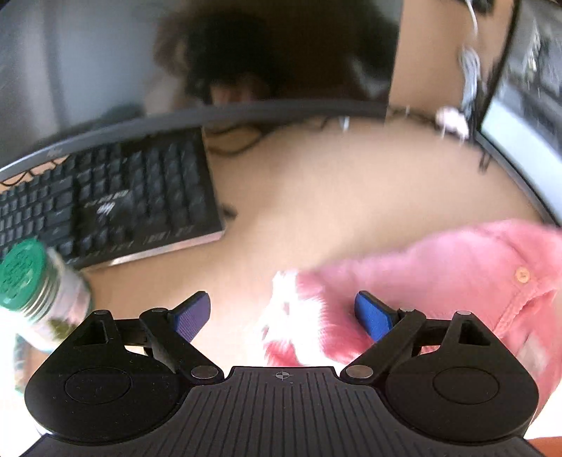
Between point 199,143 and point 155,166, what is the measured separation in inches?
2.08

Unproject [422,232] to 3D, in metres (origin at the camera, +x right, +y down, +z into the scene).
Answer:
(0.162, 0.002, 0.267)

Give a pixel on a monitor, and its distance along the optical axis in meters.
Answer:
(176, 70), 0.169 meters

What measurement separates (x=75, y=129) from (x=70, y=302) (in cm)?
14.9

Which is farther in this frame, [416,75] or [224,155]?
[416,75]

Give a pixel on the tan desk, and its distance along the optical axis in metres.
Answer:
(334,197), 0.293 metres

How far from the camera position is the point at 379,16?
0.534 feet

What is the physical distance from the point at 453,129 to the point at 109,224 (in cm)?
58.5

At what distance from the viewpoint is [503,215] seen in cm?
30.2

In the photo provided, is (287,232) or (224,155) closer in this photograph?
(287,232)

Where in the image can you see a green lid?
(32, 281)

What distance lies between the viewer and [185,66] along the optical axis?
16.9cm

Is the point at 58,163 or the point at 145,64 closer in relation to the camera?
the point at 145,64

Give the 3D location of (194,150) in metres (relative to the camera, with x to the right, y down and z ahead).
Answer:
(-0.087, -0.082, 0.249)

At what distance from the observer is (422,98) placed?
433mm

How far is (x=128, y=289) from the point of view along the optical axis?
0.199m

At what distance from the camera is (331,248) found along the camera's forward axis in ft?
0.814

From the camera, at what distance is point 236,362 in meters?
0.172

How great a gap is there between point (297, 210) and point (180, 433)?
24.9cm

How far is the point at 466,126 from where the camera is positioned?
404mm

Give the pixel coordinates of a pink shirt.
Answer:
(439, 278)

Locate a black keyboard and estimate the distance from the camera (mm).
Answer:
(116, 200), 212 mm
